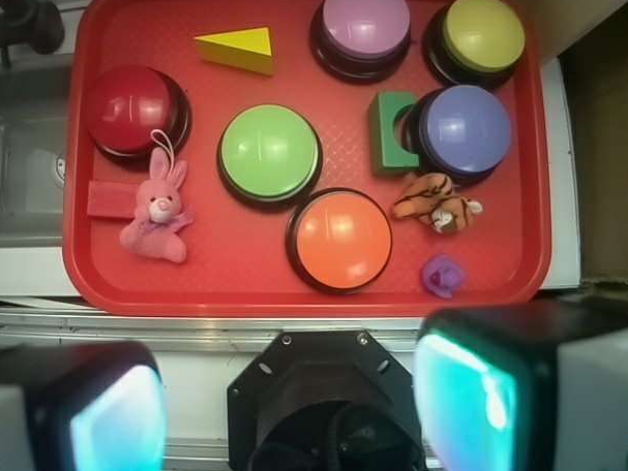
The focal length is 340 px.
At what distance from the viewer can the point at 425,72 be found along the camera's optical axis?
0.990 ft

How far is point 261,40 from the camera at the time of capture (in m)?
0.258

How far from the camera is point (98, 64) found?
27.7cm

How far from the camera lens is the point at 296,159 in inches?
10.21

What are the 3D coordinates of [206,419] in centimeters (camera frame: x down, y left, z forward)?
(15.3, 8.9, 27.1)

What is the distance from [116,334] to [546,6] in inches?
17.99

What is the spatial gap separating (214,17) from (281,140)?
14.0 cm

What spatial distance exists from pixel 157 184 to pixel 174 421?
0.641 ft

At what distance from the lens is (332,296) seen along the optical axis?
28.1 centimetres

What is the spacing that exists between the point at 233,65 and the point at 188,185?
109 millimetres

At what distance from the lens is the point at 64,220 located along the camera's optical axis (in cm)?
25.8

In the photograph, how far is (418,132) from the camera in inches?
10.39

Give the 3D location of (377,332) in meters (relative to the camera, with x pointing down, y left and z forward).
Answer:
(0.079, -0.052, 0.281)

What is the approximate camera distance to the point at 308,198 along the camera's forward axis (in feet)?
0.874

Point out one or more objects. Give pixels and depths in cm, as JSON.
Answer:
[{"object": "yellow wedge", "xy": [237, 50], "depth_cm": 26.1}, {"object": "red tray", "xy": [83, 279], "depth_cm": 25.9}, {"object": "pink button", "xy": [364, 23], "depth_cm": 26.7}]
